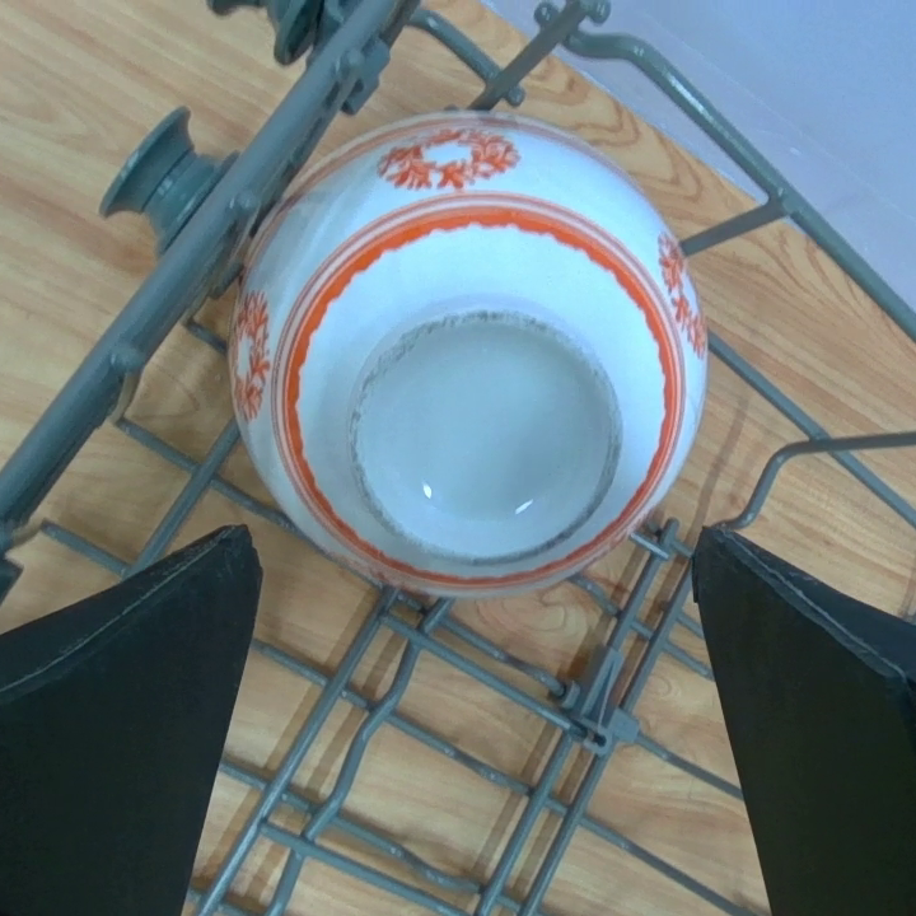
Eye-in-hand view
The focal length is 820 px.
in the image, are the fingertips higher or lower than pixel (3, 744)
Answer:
Higher.
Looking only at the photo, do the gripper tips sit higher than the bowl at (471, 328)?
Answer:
No.
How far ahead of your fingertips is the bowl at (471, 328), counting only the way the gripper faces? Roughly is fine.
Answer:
3cm.
